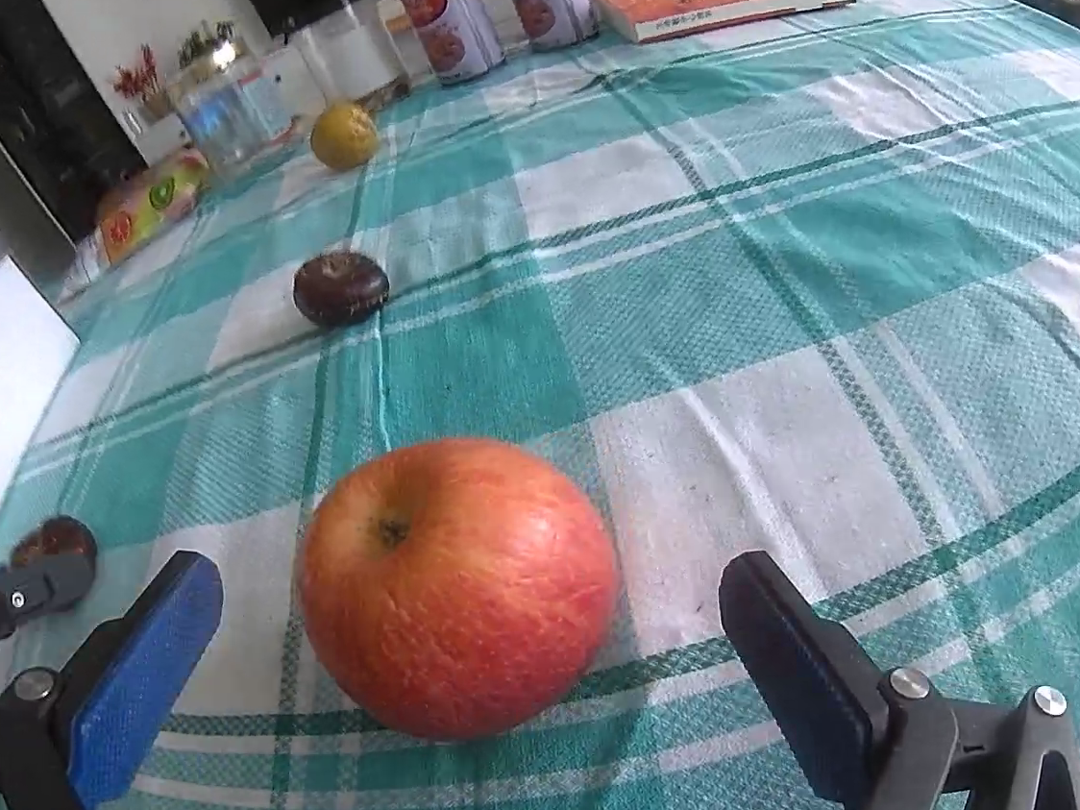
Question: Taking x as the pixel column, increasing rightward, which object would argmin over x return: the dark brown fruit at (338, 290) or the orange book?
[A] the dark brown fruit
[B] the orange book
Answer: [A]

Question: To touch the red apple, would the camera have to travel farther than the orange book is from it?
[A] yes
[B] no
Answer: [B]

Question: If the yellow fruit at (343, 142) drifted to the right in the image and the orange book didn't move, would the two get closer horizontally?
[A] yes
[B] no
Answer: [A]

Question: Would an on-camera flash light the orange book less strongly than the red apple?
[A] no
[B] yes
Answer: [B]

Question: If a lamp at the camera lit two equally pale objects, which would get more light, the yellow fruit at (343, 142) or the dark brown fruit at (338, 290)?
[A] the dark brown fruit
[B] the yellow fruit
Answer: [A]

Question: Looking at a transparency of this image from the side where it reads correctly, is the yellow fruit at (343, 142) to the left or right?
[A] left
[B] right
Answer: [A]

